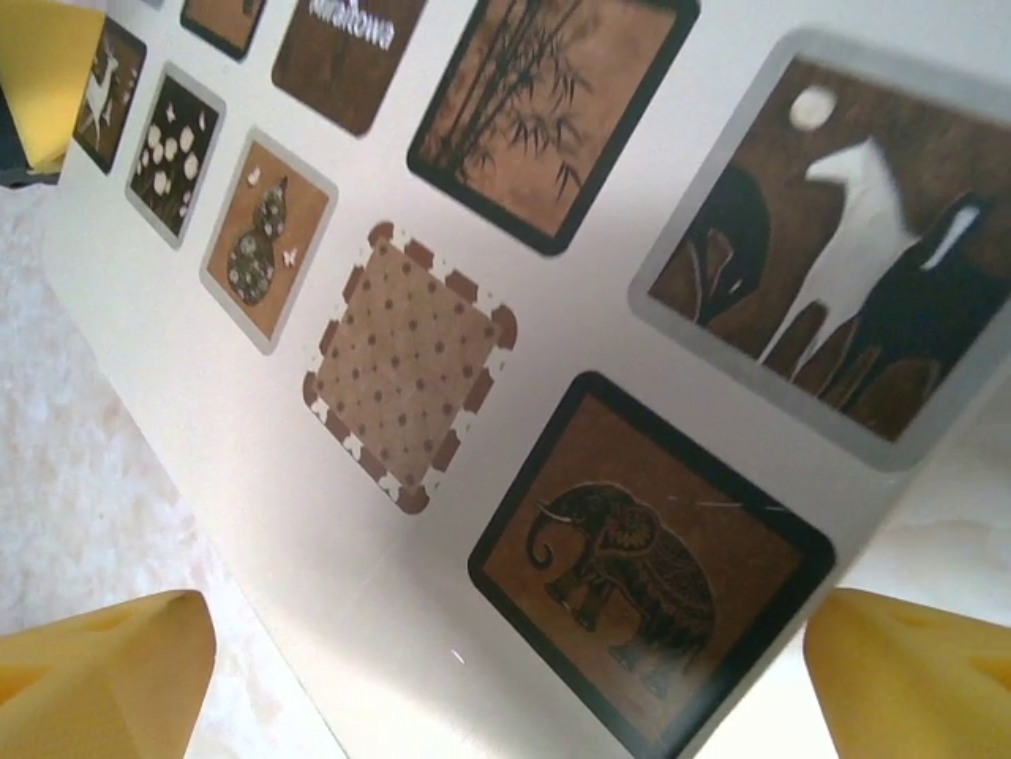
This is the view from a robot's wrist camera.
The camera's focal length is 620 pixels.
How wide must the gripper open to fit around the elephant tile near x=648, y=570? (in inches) About 1.5 in.
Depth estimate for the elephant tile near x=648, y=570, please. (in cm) About 8.1 cm.
